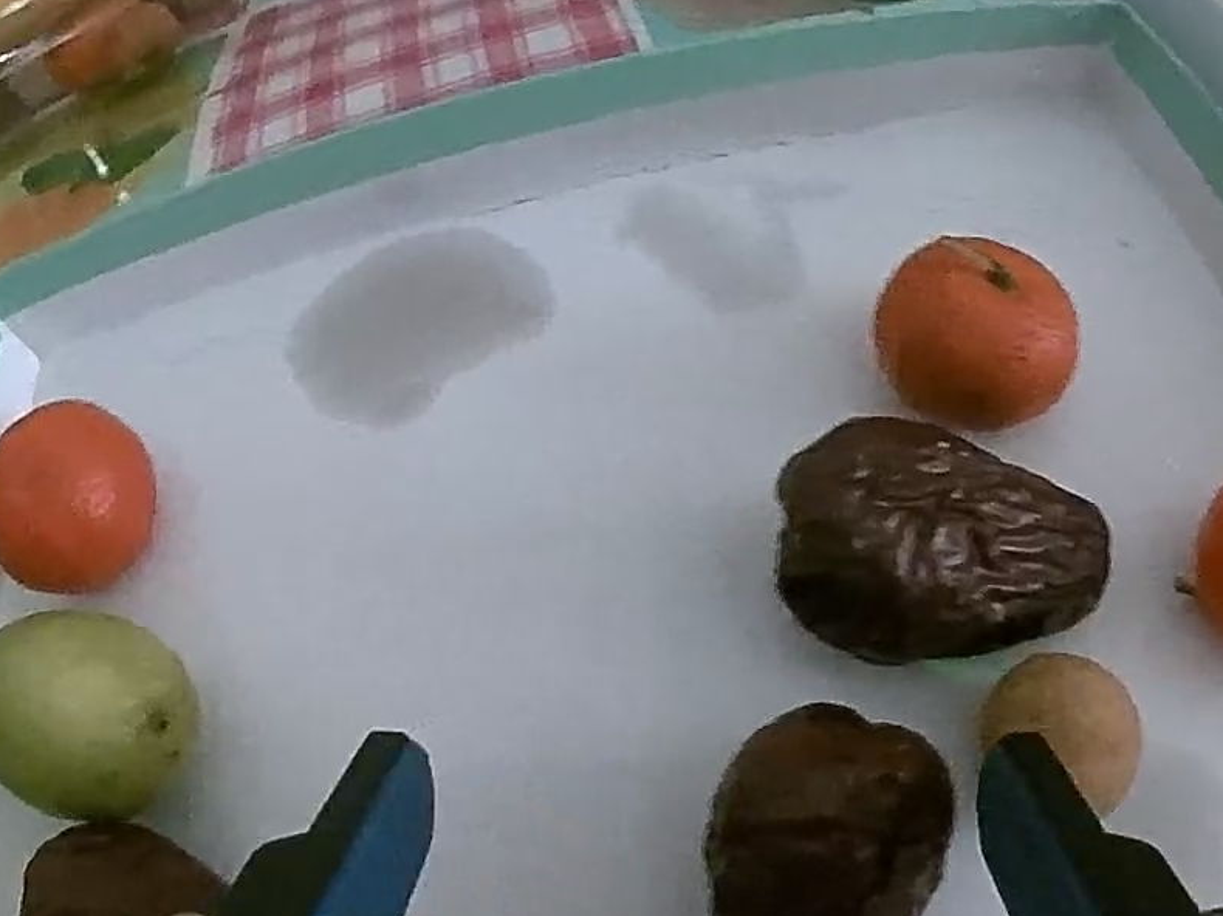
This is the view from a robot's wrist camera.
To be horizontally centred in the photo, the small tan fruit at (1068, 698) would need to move left.
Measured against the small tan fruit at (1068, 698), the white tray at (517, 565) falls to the left in the image.
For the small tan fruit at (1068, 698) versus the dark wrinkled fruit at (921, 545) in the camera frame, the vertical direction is down.
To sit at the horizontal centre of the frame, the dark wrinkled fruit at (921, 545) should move left.
